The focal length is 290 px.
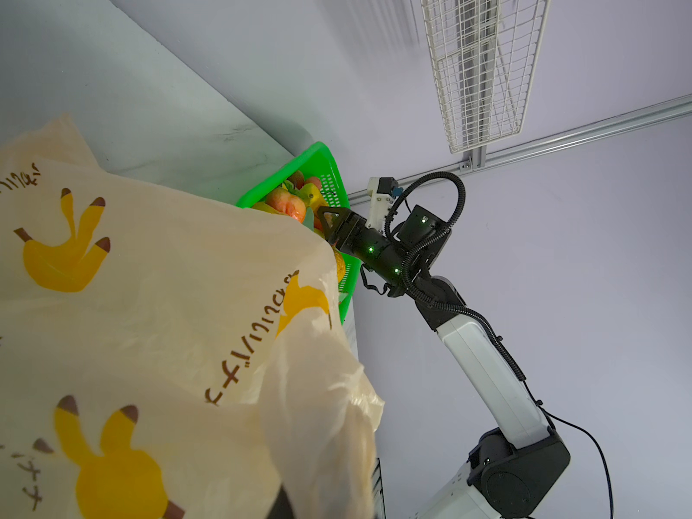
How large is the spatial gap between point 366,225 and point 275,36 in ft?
0.965

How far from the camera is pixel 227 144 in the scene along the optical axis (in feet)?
1.472

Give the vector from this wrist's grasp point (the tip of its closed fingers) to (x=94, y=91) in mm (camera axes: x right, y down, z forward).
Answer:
(-248, -209, 180)

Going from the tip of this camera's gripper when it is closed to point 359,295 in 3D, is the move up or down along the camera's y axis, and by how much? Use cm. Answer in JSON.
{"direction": "down", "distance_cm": 5.5}

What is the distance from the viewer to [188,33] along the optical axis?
0.372 metres

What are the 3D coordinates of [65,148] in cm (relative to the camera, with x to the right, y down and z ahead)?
(-23.9, -8.8, 23.0)

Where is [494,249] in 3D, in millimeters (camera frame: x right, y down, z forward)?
(390, -26, 803)

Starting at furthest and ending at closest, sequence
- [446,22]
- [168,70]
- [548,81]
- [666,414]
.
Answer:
[666,414] → [548,81] → [446,22] → [168,70]

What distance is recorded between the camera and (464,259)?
82.7 centimetres

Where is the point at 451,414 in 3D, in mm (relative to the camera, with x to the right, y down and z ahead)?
(273, 381, 793)

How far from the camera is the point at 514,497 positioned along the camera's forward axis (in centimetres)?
39.9

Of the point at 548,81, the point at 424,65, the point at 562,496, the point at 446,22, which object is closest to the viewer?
the point at 446,22

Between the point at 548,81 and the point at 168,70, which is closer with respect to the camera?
the point at 168,70

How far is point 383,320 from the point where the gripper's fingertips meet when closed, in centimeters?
81.0

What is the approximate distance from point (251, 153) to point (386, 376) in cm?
67.3

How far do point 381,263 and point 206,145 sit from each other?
314mm

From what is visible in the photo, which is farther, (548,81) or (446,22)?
(548,81)

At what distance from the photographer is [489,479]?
1.343 ft

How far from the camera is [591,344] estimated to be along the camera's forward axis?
707mm

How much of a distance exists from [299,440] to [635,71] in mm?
830

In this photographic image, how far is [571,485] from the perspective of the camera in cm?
69.0

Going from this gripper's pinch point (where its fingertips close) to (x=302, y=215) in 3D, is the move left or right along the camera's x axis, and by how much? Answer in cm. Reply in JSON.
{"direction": "left", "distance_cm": 5.6}

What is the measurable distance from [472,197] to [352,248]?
495mm

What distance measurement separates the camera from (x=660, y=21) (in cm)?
47.7

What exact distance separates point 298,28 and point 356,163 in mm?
388

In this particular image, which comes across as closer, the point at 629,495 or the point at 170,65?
the point at 170,65

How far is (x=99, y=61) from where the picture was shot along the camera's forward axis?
0.284 meters
